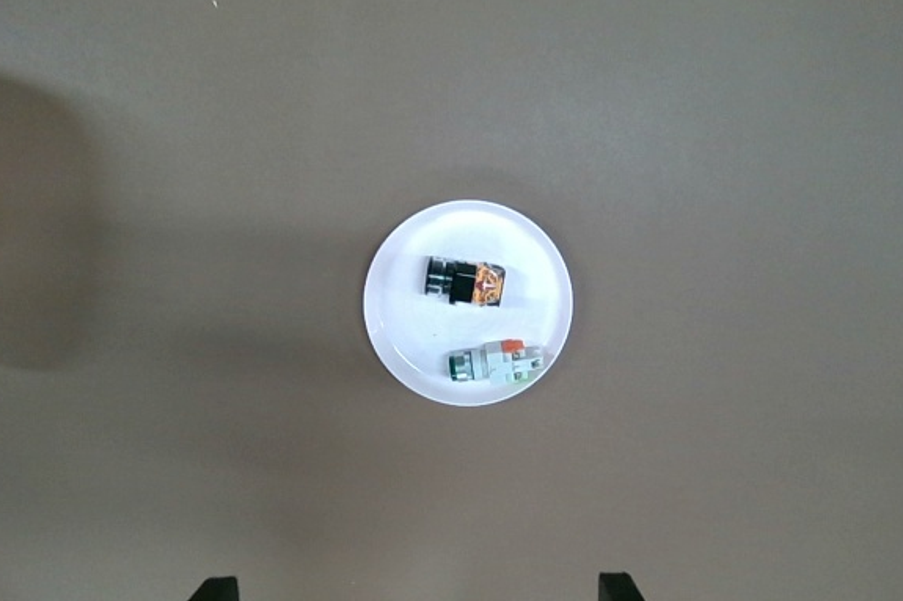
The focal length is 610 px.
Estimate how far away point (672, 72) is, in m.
0.492
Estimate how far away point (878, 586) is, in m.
0.629
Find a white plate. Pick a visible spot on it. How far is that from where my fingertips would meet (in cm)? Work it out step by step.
Where the fingertips would meet: at (419, 586), depth ≈ 16.4 cm
White plate: at (415, 330), depth ≈ 55.6 cm
Forward = object depth − fingertip depth = 55.6 − 16.4 = 39.2 cm
Right of the fingertips ≈ -2.9 cm
Down from the fingertips ≈ -9.1 cm
Total distance = √(forward² + right² + down²) = √(39.2² + (-2.9)² + (-9.1)²) = 40.3 cm
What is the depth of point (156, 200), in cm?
53.1
